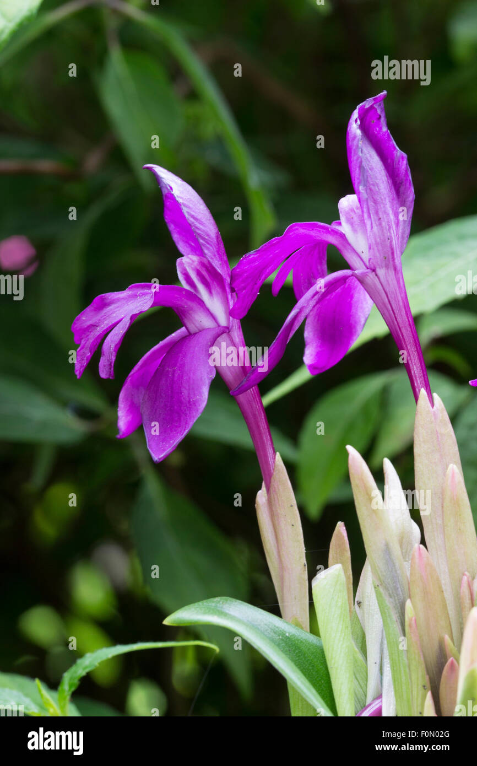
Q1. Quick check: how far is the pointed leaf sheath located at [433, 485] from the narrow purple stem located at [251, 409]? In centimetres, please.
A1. It's about 4.4 centimetres.

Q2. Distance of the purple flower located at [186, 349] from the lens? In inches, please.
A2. Close to 10.4 inches.

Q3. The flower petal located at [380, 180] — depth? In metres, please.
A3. Estimated at 0.266 metres.

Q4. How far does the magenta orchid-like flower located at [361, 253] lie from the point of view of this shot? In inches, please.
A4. The camera is 10.6 inches from the magenta orchid-like flower located at [361, 253].

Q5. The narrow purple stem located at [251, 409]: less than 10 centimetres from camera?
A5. No.

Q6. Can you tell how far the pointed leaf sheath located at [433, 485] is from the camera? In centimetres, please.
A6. 26.1 centimetres, roughly.

